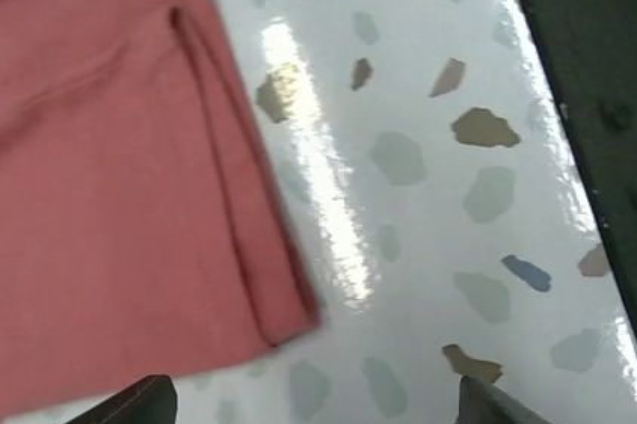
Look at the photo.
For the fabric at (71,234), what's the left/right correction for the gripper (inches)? left by 4 in
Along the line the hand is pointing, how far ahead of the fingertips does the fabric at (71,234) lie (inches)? roughly 3 in
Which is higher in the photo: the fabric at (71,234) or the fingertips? the fabric at (71,234)
